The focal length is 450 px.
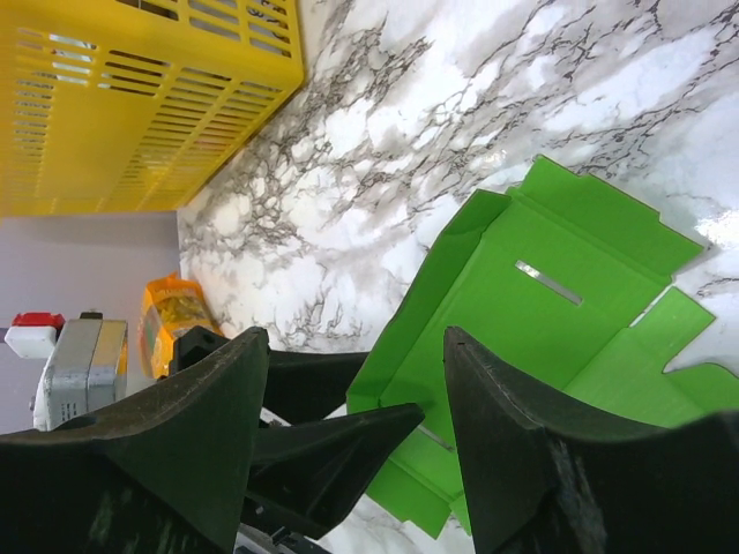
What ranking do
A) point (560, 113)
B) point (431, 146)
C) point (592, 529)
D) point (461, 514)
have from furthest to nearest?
point (431, 146) > point (461, 514) > point (560, 113) > point (592, 529)

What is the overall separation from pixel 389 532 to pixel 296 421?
0.131 metres

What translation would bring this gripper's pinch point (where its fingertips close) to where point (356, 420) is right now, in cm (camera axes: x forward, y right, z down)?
(8.2, -0.2, 5.2)

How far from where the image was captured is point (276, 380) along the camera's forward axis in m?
0.263

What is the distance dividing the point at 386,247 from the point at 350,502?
0.563 feet

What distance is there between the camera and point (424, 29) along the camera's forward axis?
11.84 inches

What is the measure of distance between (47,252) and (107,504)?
2.304 ft

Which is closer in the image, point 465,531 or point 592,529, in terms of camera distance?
point 592,529

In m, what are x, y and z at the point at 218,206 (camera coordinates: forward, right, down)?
(0.581, -0.198, -0.094)

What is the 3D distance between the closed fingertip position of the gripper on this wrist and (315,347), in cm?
27.0

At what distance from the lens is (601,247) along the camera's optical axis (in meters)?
0.199

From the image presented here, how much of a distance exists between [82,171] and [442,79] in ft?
1.311

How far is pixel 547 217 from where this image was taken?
0.203 meters

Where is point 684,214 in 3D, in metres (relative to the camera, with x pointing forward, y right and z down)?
(0.189, 0.131, -0.027)

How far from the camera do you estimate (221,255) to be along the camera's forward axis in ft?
1.897

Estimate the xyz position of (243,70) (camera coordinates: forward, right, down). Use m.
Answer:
(0.366, -0.105, -0.169)

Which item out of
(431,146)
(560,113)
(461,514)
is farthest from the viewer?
(431,146)

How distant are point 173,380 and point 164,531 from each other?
1.29 inches

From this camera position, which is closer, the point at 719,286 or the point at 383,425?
the point at 719,286

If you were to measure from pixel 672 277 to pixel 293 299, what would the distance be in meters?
0.322

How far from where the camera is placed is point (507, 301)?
0.736ft

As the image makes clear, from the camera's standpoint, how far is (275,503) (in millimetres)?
213

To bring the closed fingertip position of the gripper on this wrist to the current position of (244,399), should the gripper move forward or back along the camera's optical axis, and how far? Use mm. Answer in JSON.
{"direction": "back", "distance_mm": 29}

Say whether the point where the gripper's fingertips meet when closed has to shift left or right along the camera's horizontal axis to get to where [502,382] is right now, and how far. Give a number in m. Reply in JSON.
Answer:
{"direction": "right", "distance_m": 0.034}

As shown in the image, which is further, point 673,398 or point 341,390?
point 341,390

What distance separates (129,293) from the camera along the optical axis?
0.680m

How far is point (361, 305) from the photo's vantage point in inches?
14.09
